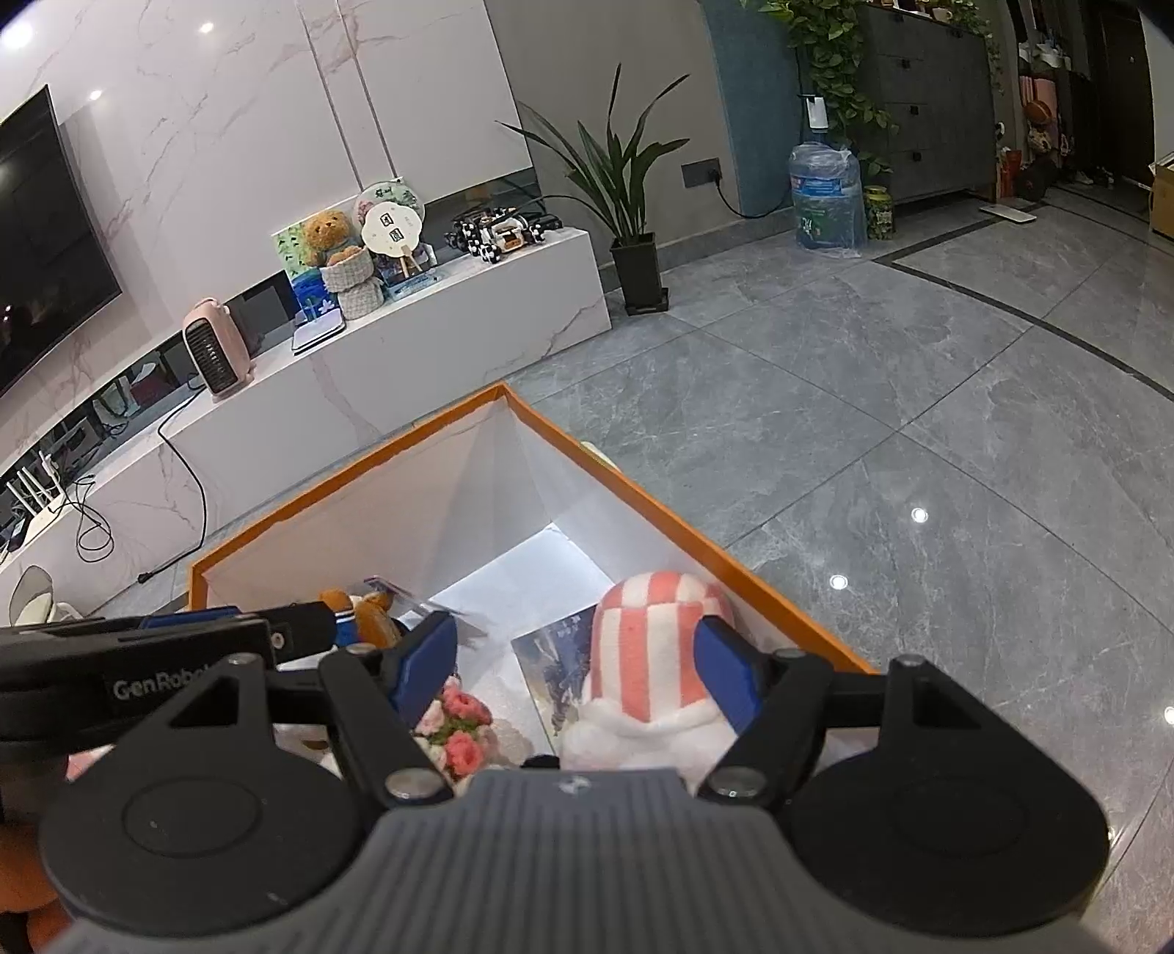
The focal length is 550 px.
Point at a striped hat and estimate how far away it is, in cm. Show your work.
Location: (646, 621)
Edges: (629, 716), (679, 573)
Size in the image = √((679 - 629)² + (716 - 573)²) = 151 px
Physical size ≈ 4.9 cm
Distance from the camera = focal length · physical size / size in the image = 550 · 4.9 / 151 = 17.8 cm
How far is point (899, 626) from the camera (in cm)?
66.4
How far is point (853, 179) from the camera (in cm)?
148.9
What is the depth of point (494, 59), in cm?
119.5
